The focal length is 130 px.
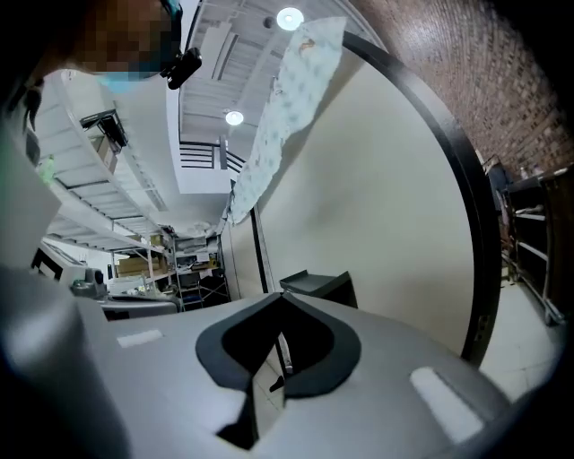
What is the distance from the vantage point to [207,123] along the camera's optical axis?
10.695ft

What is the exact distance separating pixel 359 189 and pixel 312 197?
0.477 feet

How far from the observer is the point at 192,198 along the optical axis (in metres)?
2.41

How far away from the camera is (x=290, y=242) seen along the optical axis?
0.52 meters

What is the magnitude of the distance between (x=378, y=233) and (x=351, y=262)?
0.09 metres

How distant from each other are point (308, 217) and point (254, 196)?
473 mm

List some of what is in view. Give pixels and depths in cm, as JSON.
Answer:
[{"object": "holder", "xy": [318, 285], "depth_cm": 26.4}]

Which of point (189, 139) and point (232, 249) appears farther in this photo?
point (189, 139)

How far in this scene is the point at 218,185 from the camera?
2.52m

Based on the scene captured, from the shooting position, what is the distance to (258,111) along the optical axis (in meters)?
3.49

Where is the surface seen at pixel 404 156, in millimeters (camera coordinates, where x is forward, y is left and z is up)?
(140, -167, 99)

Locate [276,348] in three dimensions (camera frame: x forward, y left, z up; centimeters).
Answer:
(75.1, 6.2, -83.6)

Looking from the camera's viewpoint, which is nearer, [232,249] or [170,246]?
[232,249]

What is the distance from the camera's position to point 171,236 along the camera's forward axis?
2533mm

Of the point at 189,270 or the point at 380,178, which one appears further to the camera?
the point at 189,270

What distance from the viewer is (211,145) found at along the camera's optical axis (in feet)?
9.19

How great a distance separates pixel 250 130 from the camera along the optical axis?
3.98m

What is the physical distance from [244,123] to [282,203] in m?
4.82
